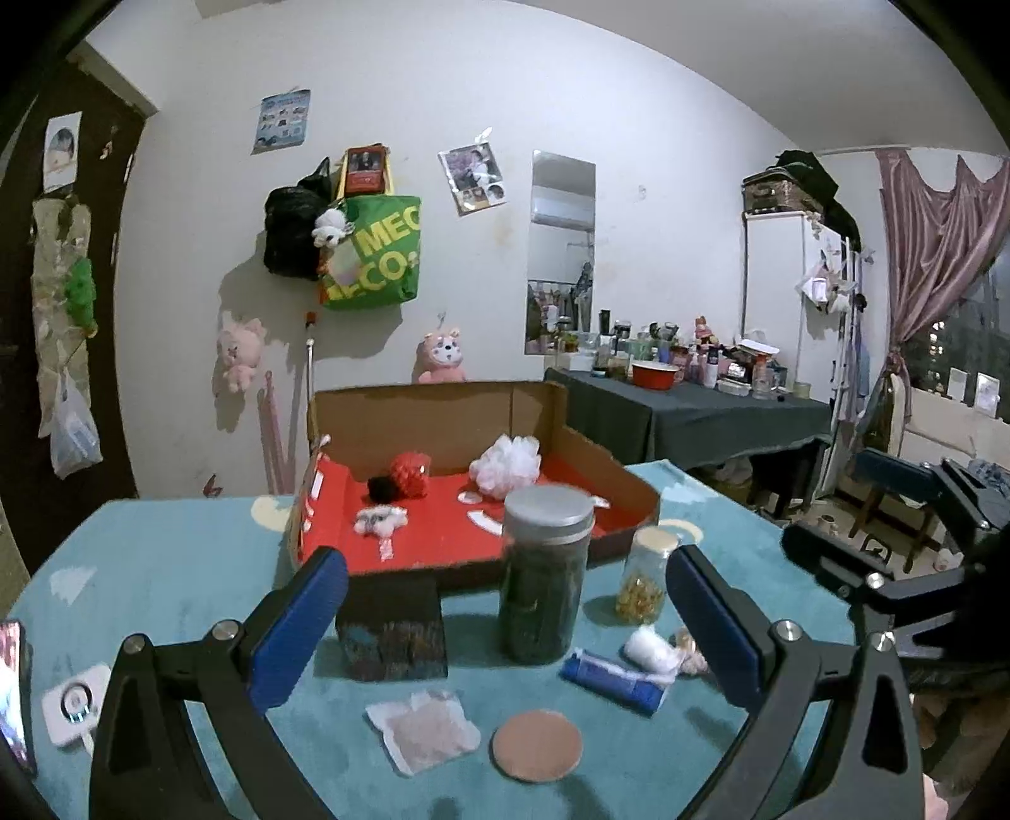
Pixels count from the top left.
Input: Which of the red pompom or the round beige powder puff survives longer if the picture is cropped downward from its top?
Output: the round beige powder puff
Input: When painting this scene from back to front, would the round beige powder puff be painted after the red pompom?
Output: yes
Input: To get the round beige powder puff sharp after focusing on the red pompom, would the focus have to move closer in?
Output: yes
Input: Suppose the image is rotated 180 degrees. Which of the red pompom or the round beige powder puff would end up nearer the bottom edge?
Output: the red pompom
